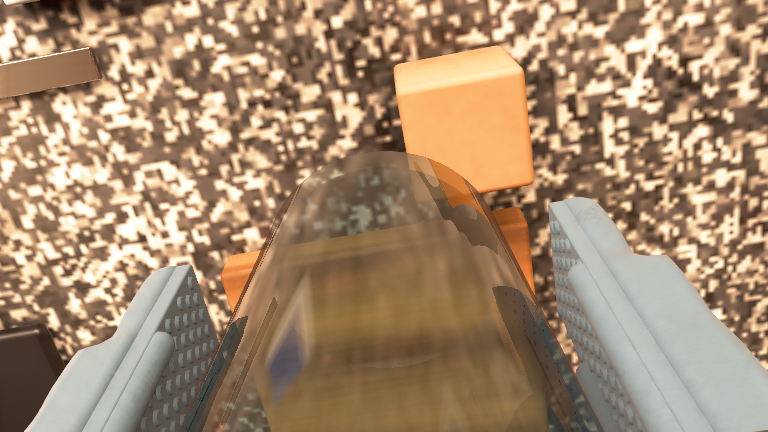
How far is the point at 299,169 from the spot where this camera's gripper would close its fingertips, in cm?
17.8

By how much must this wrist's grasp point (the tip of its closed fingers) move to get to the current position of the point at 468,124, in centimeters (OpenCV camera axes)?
(3.5, -5.2, 10.9)

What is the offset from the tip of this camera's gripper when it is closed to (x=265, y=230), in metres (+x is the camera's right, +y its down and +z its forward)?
(-0.058, -0.009, 0.183)

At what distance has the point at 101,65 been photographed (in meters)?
0.301

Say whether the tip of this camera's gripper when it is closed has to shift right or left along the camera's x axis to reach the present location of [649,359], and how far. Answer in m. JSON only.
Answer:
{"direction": "right", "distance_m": 0.038}

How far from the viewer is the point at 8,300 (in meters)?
0.351

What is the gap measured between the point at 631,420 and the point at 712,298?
0.287m

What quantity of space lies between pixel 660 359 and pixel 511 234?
0.223 meters

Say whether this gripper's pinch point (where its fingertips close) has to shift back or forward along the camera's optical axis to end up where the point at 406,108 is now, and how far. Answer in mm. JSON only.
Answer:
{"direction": "forward", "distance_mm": 107}

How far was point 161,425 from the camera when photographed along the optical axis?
121 millimetres

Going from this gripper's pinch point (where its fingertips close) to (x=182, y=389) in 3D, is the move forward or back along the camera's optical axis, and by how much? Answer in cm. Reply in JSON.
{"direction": "back", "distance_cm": 2.0}

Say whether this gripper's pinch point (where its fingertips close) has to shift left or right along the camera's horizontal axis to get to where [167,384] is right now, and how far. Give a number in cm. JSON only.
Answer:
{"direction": "left", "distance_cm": 4.0}

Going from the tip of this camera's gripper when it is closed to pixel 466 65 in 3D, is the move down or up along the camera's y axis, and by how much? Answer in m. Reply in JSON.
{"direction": "up", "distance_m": 0.078}

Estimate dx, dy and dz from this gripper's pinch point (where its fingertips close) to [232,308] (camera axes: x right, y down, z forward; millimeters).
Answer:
(-73, 30, 176)

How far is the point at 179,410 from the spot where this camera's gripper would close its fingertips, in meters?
0.050

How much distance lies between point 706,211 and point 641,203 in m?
0.034

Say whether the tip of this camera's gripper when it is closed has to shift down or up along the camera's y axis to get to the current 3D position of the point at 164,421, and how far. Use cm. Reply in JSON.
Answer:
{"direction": "down", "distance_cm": 2.2}

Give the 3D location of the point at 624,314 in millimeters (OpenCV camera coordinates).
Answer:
(37, 15, 103)

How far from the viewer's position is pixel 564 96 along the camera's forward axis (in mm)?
309

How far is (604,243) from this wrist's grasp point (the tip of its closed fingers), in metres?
0.053
